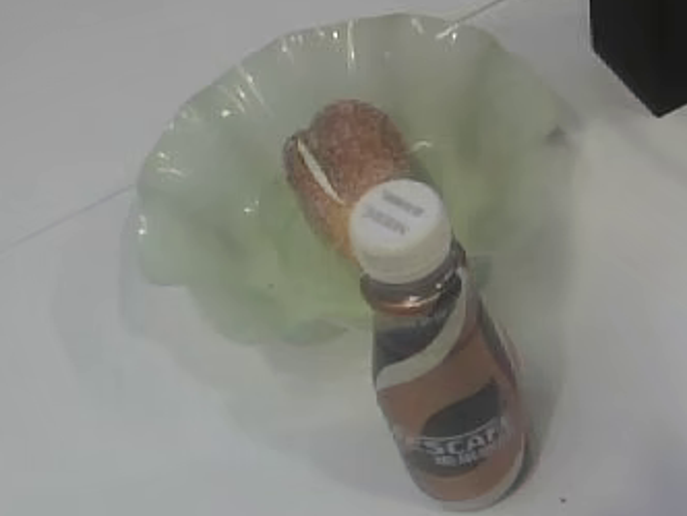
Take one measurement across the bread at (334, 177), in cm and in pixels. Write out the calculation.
True span: about 6.4 cm
Opposite edges: (306, 218), (380, 113)
Span in pixels = sqrt((380 - 306)^2 + (218 - 113)^2) = 128 px
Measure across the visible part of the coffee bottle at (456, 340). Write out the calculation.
True span: about 4.9 cm
Opposite edges: (373, 356), (501, 332)
Span in pixels = sqrt((501 - 373)^2 + (356 - 332)^2) = 130 px
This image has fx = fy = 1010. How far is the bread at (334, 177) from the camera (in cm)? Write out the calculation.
Distance = focal length * true span / span in pixels = 1010 * 6.4 / 128 = 50.5 cm
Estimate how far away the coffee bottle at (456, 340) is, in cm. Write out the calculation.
Distance = focal length * true span / span in pixels = 1010 * 4.9 / 130 = 38.1 cm
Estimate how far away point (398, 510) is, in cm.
45.5
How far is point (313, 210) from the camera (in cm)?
50.4
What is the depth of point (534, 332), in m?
0.488
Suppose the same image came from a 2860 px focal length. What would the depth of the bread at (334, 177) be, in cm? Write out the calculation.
Distance = focal length * true span / span in pixels = 2860 * 6.4 / 128 = 143.0 cm
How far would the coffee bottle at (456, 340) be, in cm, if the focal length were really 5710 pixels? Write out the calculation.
Distance = focal length * true span / span in pixels = 5710 * 4.9 / 130 = 215.2 cm
